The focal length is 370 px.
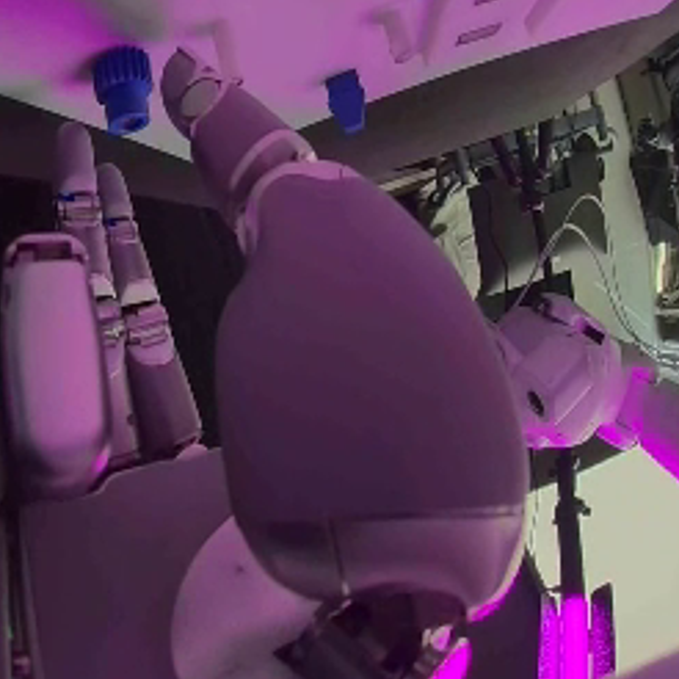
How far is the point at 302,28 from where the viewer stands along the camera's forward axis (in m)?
0.126

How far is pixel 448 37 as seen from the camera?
0.507ft

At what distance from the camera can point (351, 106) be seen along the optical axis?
0.594ft

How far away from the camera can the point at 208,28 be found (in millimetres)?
103

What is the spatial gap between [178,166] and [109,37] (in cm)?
17.6

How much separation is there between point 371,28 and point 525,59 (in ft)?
0.570

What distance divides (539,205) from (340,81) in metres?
0.724

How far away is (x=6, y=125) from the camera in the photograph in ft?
0.328

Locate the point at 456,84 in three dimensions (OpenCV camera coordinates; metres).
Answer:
(0.100, -0.148, 0.260)

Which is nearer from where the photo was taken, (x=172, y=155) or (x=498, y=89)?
(x=172, y=155)

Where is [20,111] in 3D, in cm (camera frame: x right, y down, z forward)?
(-12.2, -7.0, 9.5)

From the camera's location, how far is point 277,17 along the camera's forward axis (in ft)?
0.369

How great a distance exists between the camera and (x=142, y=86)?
0.099 meters

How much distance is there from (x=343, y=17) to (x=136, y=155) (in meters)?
0.152

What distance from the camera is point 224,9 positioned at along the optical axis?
96 millimetres

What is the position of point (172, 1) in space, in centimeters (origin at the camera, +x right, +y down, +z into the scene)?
(-4.5, -8.0, 8.2)

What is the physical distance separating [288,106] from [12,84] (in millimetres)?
153

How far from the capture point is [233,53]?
107 millimetres

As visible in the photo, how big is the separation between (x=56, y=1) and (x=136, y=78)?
0.037m
